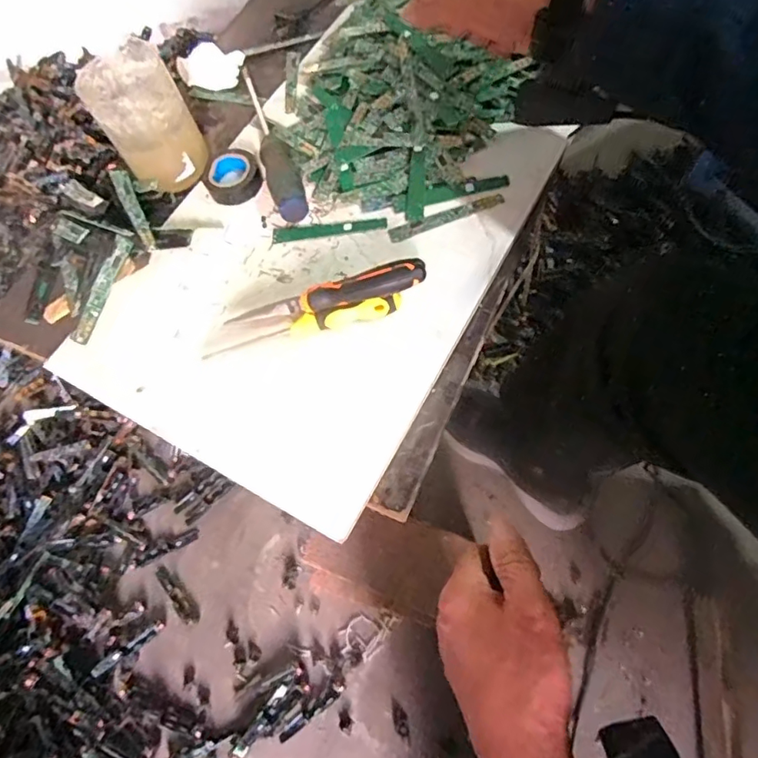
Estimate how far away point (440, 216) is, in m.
0.46
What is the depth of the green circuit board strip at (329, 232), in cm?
47.0
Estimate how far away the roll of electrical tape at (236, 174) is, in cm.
50.1
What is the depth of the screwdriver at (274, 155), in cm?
50.9
